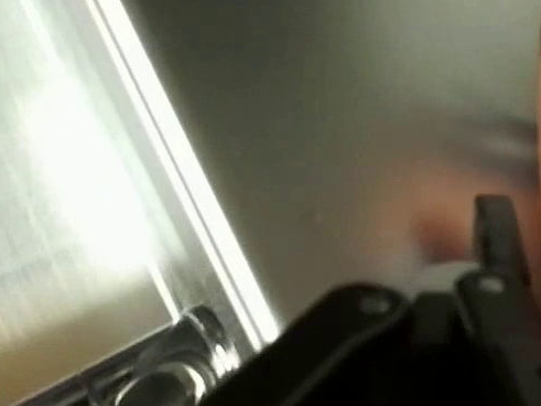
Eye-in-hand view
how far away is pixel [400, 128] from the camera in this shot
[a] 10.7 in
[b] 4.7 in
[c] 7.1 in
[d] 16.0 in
c
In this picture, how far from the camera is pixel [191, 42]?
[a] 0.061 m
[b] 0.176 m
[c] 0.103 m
b
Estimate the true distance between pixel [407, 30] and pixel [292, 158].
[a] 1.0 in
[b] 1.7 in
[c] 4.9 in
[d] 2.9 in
b
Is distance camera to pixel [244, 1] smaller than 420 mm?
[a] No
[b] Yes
b
